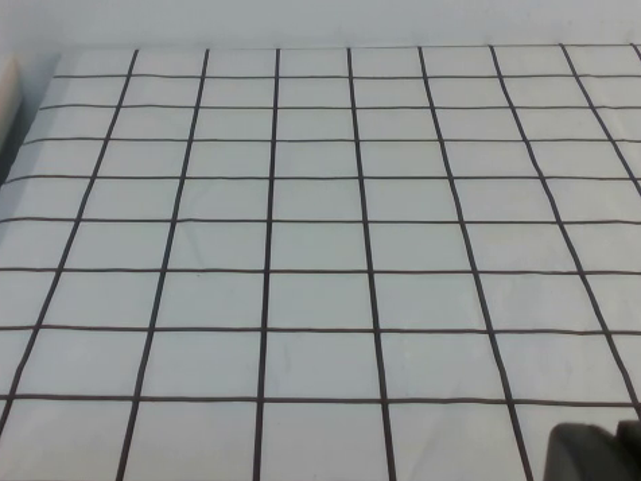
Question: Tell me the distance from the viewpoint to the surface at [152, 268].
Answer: The camera is 0.395 m from the surface at [152, 268].

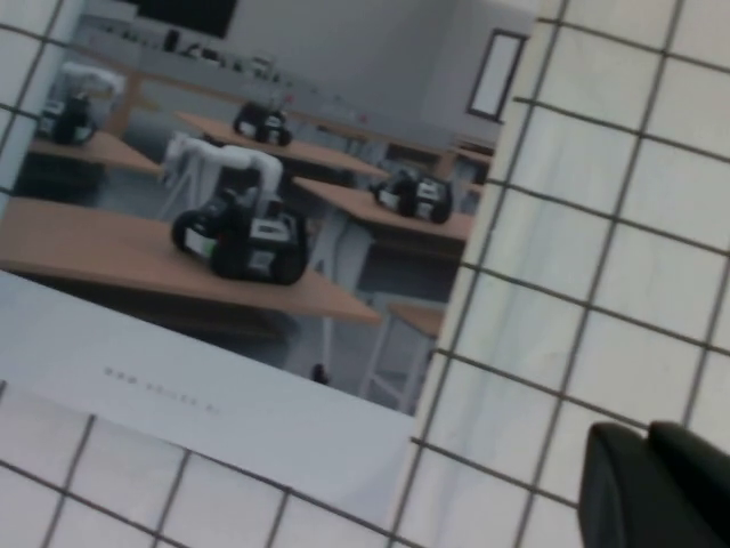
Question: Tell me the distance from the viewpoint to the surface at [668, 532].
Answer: The camera is 0.084 m from the surface at [668, 532].

